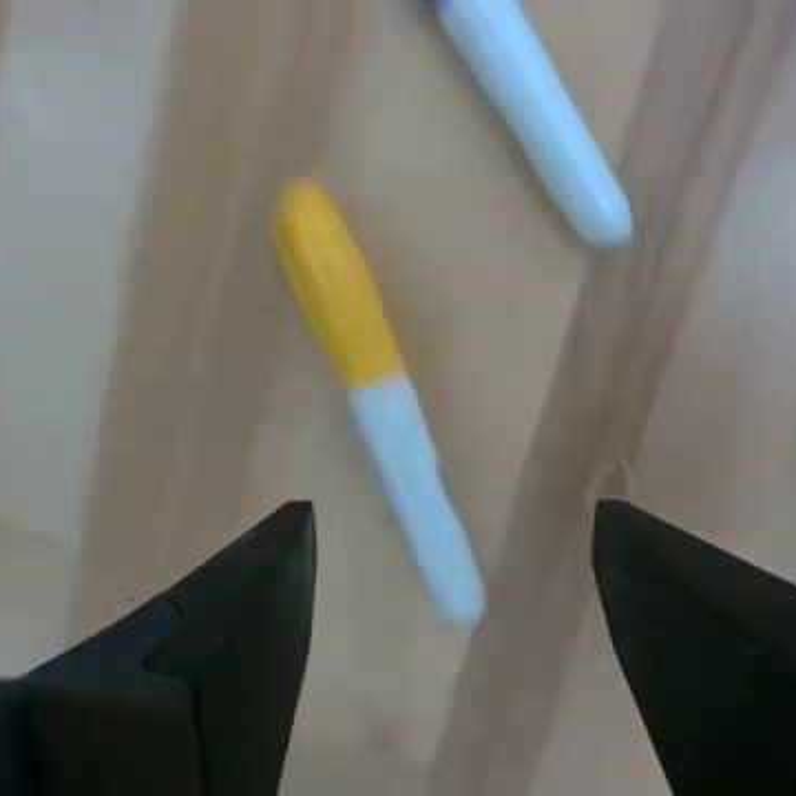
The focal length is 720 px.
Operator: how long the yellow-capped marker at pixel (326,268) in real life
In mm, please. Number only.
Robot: 86
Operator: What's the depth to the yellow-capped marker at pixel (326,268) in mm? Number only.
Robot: 129
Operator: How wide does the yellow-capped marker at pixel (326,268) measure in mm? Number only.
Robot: 12
